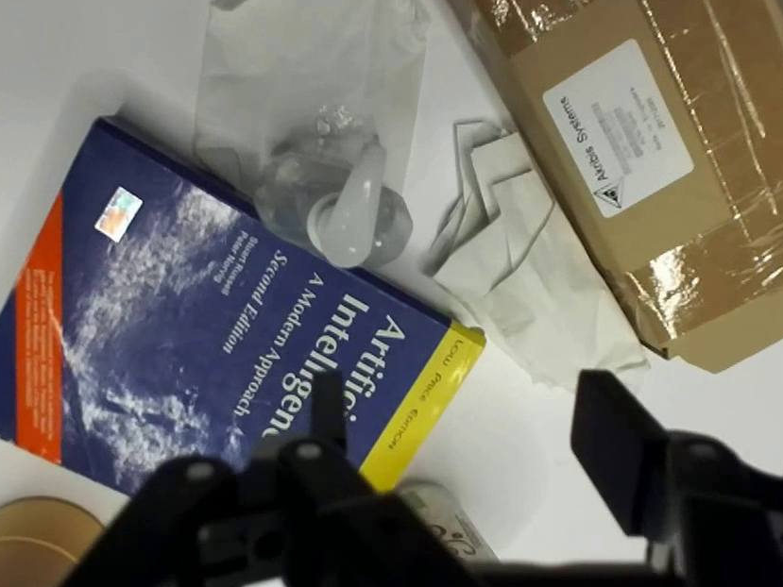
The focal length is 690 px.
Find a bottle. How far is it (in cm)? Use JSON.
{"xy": [329, 207], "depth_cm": 26.0}
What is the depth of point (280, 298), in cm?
37.8
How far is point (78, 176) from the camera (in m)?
0.351
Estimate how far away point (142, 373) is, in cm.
38.1
